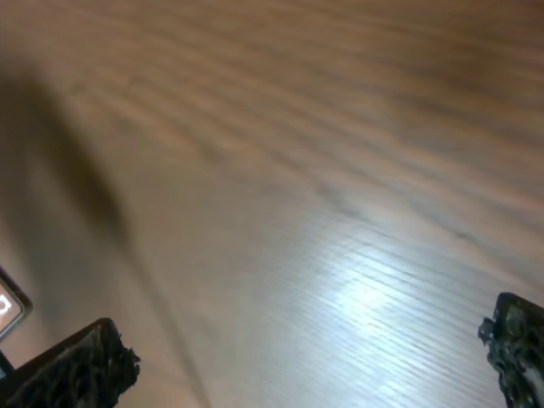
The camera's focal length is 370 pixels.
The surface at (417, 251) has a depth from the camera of 0.173 meters.
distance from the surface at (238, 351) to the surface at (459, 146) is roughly 0.188 meters
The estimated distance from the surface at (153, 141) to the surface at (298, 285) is 0.136 meters.
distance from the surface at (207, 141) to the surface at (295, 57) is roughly 0.075 meters
